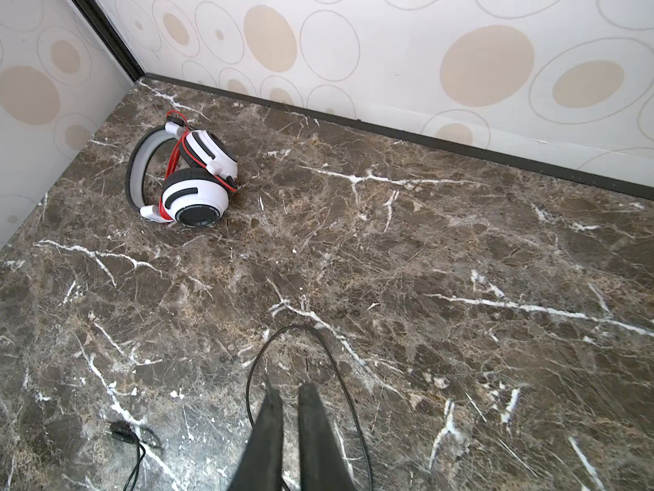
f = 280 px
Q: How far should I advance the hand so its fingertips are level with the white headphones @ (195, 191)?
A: Around 12.6 inches.
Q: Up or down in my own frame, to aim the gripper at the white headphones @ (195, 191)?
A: Down.
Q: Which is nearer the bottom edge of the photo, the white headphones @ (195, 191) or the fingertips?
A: The fingertips.
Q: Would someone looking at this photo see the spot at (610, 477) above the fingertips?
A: No.
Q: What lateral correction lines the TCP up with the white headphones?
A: Left: 5.2 inches.
